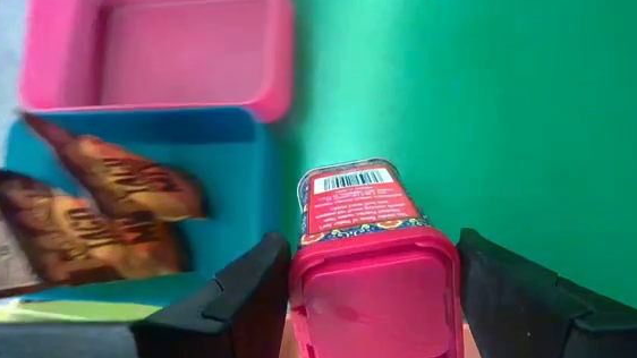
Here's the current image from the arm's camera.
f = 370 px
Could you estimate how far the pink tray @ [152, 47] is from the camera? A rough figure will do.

33 cm.

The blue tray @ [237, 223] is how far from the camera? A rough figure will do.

29 cm.

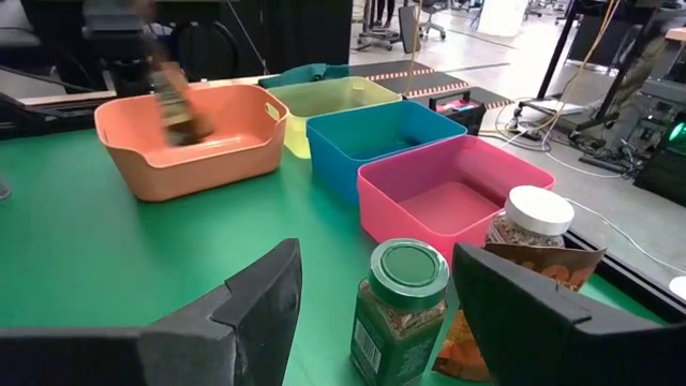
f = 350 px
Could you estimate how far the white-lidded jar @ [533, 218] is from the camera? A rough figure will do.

24 cm.

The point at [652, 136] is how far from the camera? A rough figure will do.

236 cm.

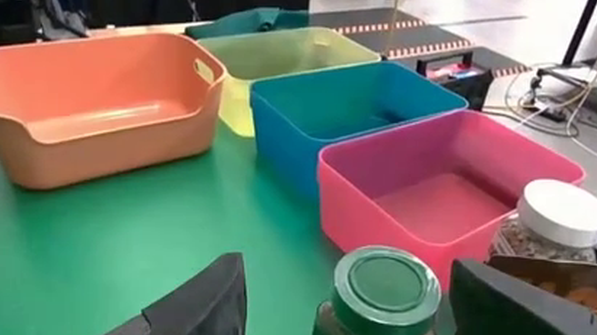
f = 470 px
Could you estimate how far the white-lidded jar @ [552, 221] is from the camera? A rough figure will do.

24 cm.

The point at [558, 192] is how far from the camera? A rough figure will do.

26 cm.

